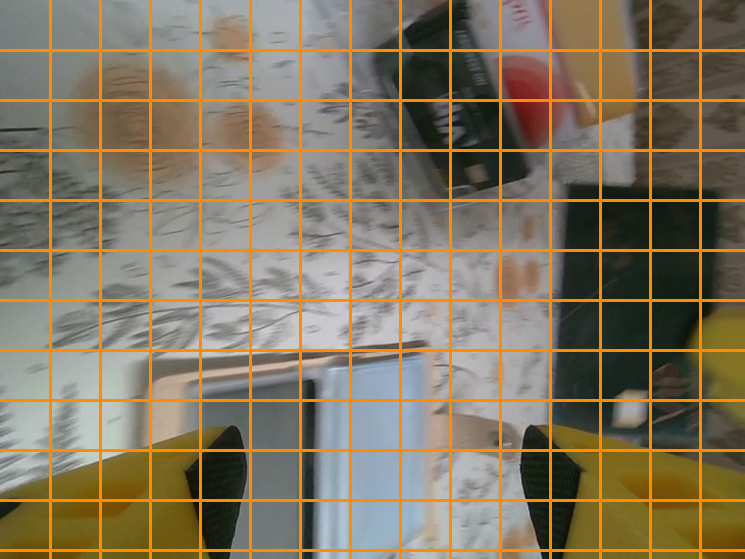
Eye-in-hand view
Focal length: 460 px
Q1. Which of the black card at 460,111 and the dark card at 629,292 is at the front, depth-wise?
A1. dark card

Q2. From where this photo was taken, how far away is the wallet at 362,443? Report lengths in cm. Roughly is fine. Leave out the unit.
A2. 21

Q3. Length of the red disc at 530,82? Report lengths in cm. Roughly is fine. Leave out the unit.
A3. 4

